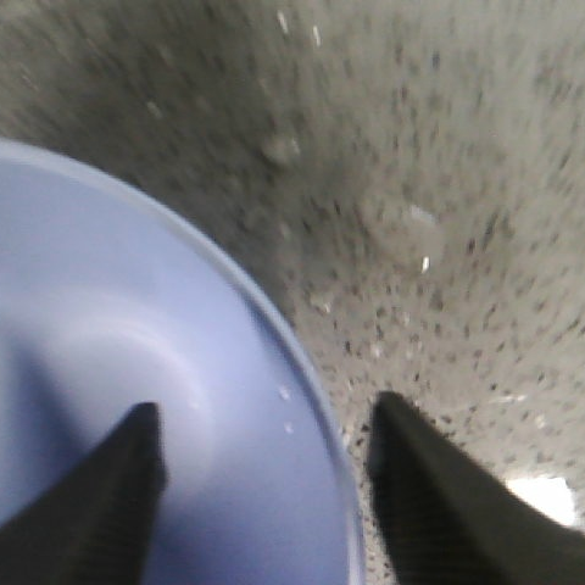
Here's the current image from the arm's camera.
The lighter blue bowl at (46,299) lies ahead of the gripper tips, along the gripper axis, by 0.059 meters.
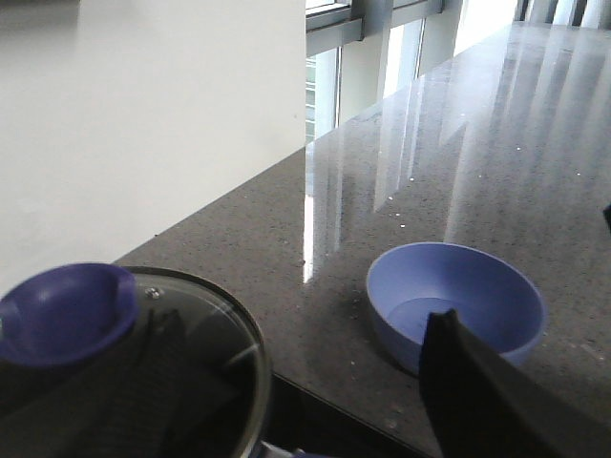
The lighter blue bowl at (416,281) lies ahead of the gripper tips, along the gripper axis, by 0.321 meters.
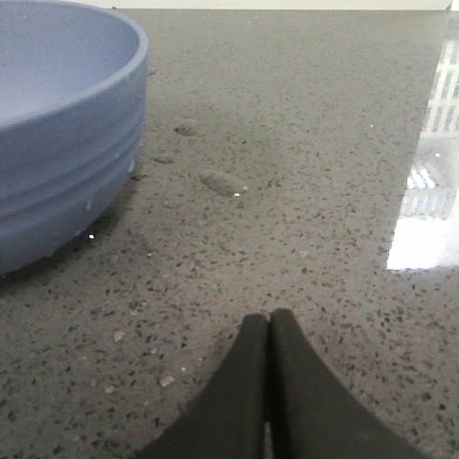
The lighter blue bowl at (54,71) lies ahead of the gripper tips, along the gripper axis, by 0.119 meters.
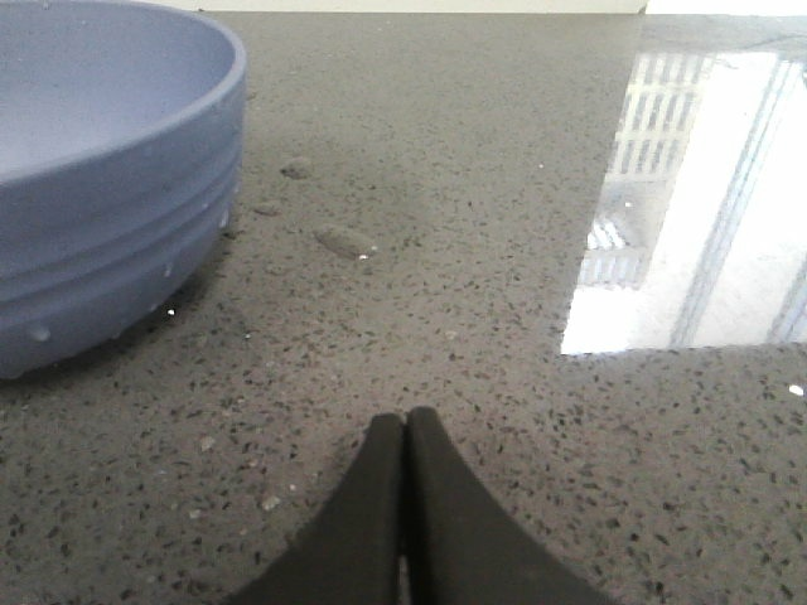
The lighter blue bowl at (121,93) lies ahead of the gripper tips, along the gripper axis, by 0.119 meters.
